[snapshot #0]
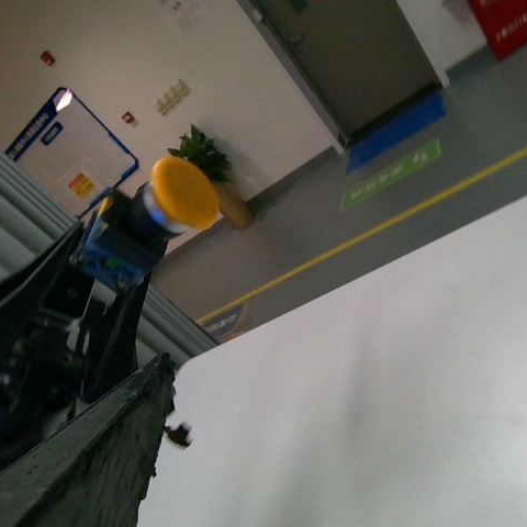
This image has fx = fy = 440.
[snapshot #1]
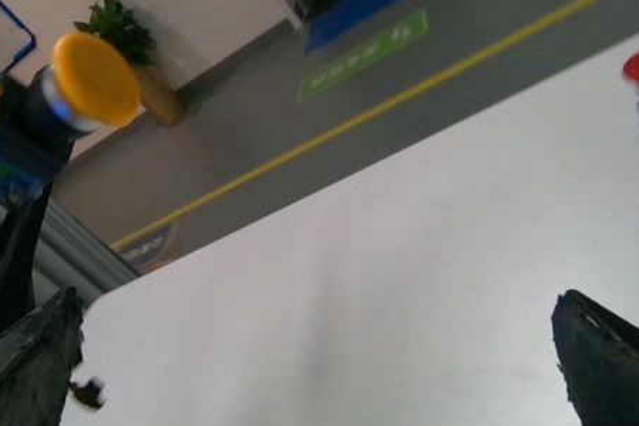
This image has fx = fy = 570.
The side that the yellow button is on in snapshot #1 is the left.
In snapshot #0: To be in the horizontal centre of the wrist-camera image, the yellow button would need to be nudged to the right.
